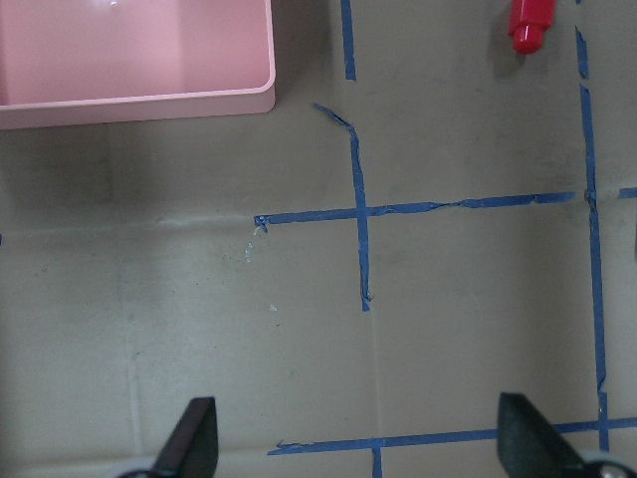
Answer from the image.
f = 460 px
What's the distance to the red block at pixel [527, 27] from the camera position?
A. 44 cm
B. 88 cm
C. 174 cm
A. 44 cm
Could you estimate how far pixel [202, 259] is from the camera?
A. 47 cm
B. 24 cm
A. 47 cm
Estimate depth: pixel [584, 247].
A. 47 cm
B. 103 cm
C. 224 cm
A. 47 cm
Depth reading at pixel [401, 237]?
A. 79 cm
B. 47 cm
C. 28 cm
B. 47 cm
